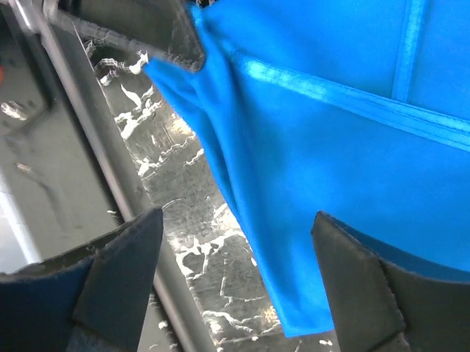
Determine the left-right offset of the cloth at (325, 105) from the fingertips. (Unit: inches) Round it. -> 2 inches to the right.
